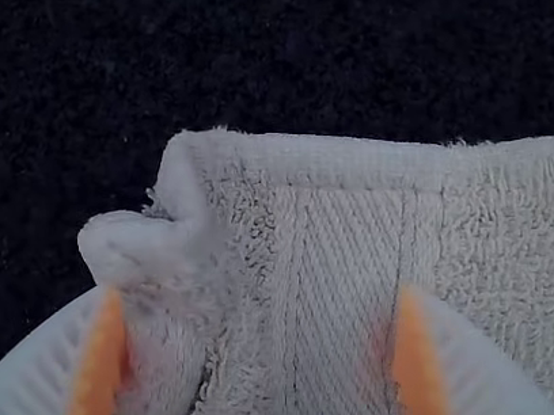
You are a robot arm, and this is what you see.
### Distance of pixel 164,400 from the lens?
I'd estimate 4.7 in.

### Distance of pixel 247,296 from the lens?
I'd estimate 4.8 in.

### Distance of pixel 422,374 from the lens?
I'd estimate 4.1 in.

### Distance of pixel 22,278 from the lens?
I'd estimate 4.7 in.

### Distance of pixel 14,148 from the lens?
I'd estimate 4.8 in.

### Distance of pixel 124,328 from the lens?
I'd estimate 4.6 in.

